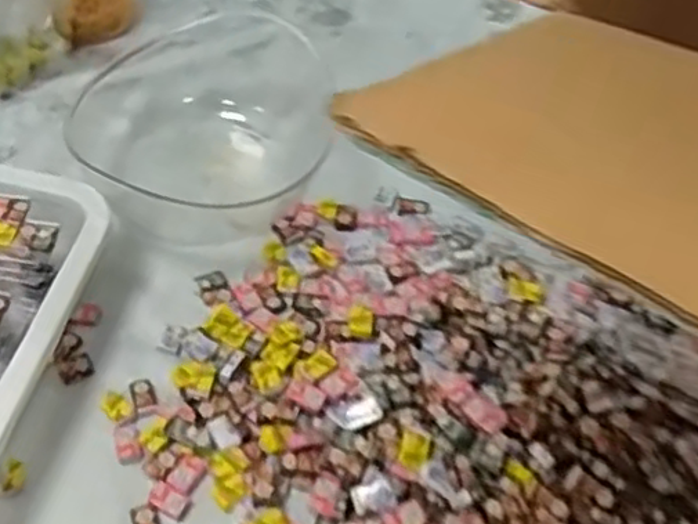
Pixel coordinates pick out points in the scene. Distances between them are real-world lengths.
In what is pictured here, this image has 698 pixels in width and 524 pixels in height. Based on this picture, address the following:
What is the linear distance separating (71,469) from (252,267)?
0.740 feet

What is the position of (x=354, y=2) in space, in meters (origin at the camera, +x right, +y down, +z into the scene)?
(0.000, -0.306, 0.961)

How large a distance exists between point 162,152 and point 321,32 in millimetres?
266

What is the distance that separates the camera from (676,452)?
58.2cm

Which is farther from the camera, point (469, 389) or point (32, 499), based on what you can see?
point (469, 389)

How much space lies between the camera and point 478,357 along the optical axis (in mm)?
625

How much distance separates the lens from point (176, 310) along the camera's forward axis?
25.08 inches

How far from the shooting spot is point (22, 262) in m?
0.583

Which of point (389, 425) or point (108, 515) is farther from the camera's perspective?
point (389, 425)

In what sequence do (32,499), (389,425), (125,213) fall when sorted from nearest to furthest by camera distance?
(32,499)
(389,425)
(125,213)

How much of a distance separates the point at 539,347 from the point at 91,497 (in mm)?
339

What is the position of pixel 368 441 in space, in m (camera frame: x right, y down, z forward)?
(0.009, 0.124, 0.575)

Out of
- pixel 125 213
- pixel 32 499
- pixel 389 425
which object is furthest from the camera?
pixel 125 213

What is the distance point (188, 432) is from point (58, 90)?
0.448 m

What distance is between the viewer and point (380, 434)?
22.82 inches

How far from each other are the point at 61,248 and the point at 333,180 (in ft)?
0.877

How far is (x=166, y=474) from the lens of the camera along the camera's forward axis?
544 millimetres

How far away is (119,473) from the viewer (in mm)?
539

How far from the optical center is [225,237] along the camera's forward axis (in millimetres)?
691

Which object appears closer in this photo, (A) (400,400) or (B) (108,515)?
(B) (108,515)

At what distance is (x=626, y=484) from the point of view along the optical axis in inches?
22.04

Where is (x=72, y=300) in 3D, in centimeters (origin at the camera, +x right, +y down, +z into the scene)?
(-20.3, 2.9, 55.9)

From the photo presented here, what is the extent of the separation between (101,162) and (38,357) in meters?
0.278
